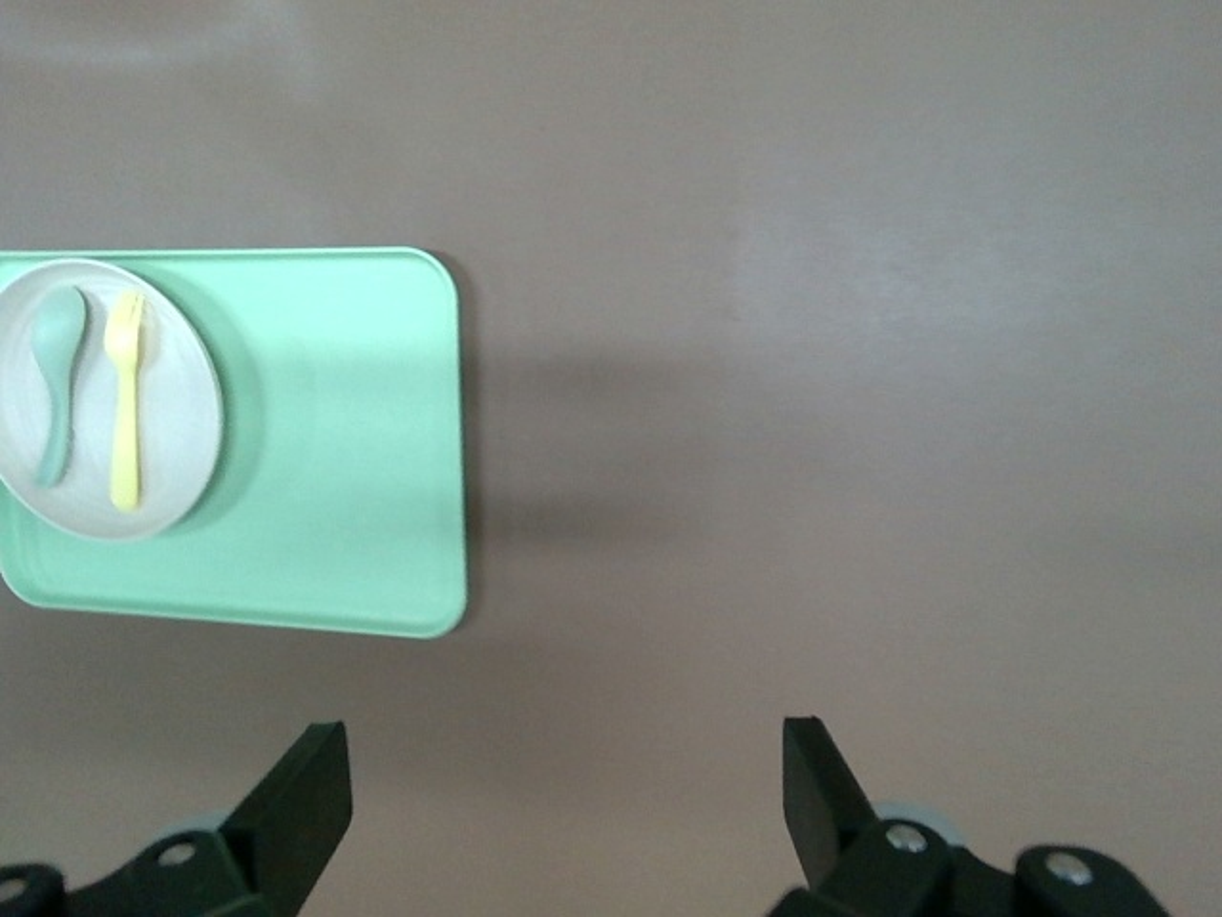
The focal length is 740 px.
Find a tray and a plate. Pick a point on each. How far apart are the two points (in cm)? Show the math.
Tray: pixel (325, 526), depth ≈ 52.5 cm
Plate: pixel (180, 392), depth ≈ 51.8 cm
Gap across the image ≈ 13.8 cm
Depth gap = 52.5 - 51.8 = 0.7 cm
Straight-line distance = sqrt(gap across the image^2 + depth gap^2) = sqrt(13.8^2 + 0.7^2) = 13.8 cm
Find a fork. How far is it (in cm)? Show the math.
Pixel: (128, 310)
Edges: (120, 509), (125, 293)
Size in the image = sqrt((125 - 120)^2 + (509 - 293)^2) = 216 px
Physical size ≈ 15.4 cm
Depth = focal length * physical size / size in the image = 740 * 15.4 / 216 = 52.8 cm
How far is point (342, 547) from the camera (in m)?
0.526
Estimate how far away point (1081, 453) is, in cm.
43.6
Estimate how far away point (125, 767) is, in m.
0.600
